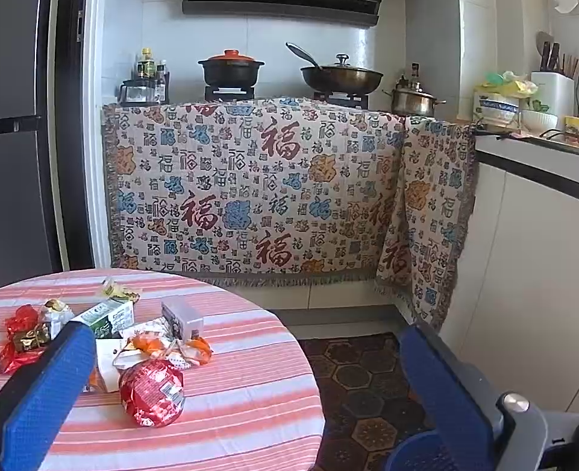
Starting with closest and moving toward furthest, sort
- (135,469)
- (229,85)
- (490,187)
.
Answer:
(135,469), (490,187), (229,85)

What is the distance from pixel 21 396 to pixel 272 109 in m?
1.080

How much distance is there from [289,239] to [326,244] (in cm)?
12.9

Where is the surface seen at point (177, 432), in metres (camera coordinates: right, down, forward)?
(-0.129, 0.242, 0.392)

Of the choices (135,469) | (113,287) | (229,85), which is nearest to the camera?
(135,469)

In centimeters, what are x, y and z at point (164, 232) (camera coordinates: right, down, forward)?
(-40.2, -0.7, 115.0)

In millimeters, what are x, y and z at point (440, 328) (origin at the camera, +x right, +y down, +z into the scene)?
(474, 294, 1070)

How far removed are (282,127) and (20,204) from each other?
893mm

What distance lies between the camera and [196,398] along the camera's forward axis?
448 mm

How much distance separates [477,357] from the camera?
0.877 meters

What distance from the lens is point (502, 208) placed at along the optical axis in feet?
2.608

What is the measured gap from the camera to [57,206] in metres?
1.011

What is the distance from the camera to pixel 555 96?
0.937m

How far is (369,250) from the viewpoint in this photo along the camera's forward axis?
1295 mm

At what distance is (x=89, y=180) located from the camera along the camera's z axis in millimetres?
994

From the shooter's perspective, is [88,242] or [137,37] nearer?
[88,242]

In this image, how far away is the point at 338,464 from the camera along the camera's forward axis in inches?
32.87

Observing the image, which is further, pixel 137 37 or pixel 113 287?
pixel 137 37

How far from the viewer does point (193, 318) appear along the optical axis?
53.8cm

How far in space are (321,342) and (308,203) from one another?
1.653 feet

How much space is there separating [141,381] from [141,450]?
87 millimetres

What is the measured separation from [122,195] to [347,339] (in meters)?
0.931
